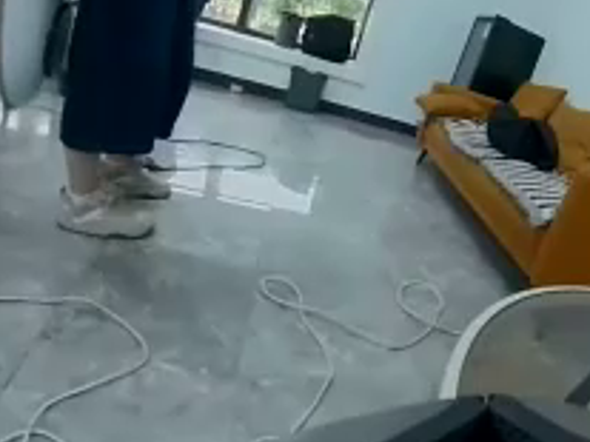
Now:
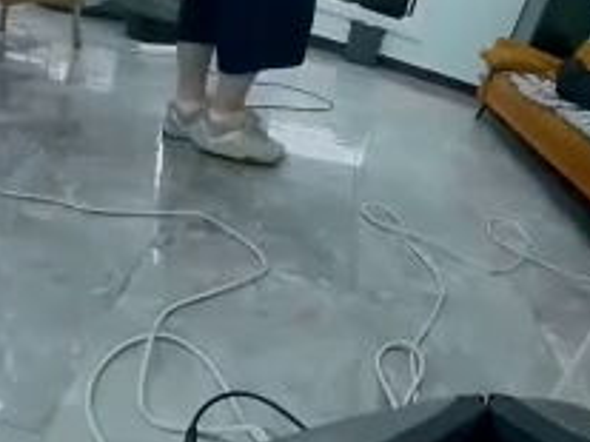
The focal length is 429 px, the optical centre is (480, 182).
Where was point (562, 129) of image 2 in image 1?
[486, 182]
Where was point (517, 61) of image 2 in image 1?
[452, 106]
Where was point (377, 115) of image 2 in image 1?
[315, 165]
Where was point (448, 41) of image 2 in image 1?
[391, 84]
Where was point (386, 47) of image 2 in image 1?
[328, 92]
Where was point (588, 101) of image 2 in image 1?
[514, 150]
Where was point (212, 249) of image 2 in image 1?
[98, 337]
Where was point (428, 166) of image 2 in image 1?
[348, 227]
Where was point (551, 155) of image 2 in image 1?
[478, 207]
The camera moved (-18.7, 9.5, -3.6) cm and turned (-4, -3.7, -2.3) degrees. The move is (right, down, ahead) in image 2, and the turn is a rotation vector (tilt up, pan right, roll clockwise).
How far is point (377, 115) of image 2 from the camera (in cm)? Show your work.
Match in image 1: (315, 165)
Lens distortion: too large to triangulate
Estimated depth ~ 192.5 cm
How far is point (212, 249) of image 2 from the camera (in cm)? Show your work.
Match in image 1: (98, 337)
Lens distortion: too large to triangulate
Estimated depth ~ 73.1 cm
